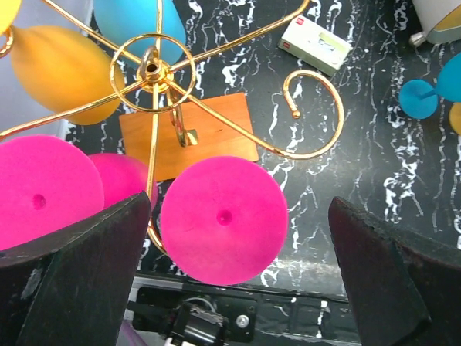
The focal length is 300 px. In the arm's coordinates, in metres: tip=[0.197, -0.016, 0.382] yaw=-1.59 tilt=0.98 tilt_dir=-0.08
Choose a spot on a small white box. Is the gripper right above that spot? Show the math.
Small white box: pixel (306, 40)
Where the gripper would land: (234, 199)
Gap right in the image ~ 0.138 m
Gap up in the image ~ 0.265 m
Image right, in the arm's axes = (cos(yaw), sin(yaw)) = (cos(-1.59), sin(-1.59)) = (-0.019, -1.000)
Image up, in the arm's axes = (-sin(yaw), cos(yaw)) = (1.000, -0.019)
Move = gap right * image right + gap up * image up = 0.138 * (-0.019, -1.000) + 0.265 * (1.000, -0.019) = (0.262, -0.143) m
Goal = tip + move = (0.197, -0.016) + (0.262, -0.143) = (0.459, -0.159) m
Distance to move = sqrt(0.262**2 + (-0.143)**2) = 0.298 m
Lined up (within 0.02 m)? 0.298 >= 0.02, so no
